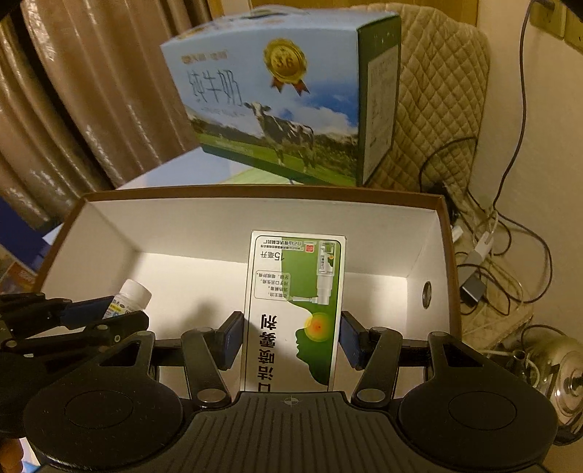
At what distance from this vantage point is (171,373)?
8.41 inches

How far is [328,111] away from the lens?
0.229 metres

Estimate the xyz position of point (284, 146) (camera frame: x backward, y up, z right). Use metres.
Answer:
(-0.306, 0.125, -0.008)

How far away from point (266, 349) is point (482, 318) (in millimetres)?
590

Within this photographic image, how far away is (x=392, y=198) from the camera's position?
16.9cm

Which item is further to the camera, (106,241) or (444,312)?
(106,241)

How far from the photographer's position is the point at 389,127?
297 millimetres

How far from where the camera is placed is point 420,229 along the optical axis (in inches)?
7.24

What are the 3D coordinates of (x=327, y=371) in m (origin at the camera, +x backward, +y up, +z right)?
(-0.128, -0.060, 0.018)

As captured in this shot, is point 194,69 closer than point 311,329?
No

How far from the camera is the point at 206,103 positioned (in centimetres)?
31.5

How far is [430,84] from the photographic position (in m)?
0.407

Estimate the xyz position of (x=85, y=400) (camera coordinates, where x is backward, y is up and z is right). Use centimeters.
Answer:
(-4.4, -3.6, -4.9)

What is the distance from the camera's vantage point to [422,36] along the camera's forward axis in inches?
12.77

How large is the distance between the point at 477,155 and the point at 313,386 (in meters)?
0.736

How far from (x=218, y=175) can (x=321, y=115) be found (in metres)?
0.204

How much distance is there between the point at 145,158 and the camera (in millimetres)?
1240

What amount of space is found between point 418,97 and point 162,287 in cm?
53.4

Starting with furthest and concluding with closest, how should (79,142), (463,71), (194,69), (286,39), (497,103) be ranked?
1. (79,142)
2. (497,103)
3. (463,71)
4. (194,69)
5. (286,39)

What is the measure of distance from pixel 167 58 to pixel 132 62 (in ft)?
3.180

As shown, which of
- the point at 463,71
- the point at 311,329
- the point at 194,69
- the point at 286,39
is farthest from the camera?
the point at 463,71

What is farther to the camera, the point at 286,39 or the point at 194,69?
the point at 194,69

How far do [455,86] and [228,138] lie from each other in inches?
18.38
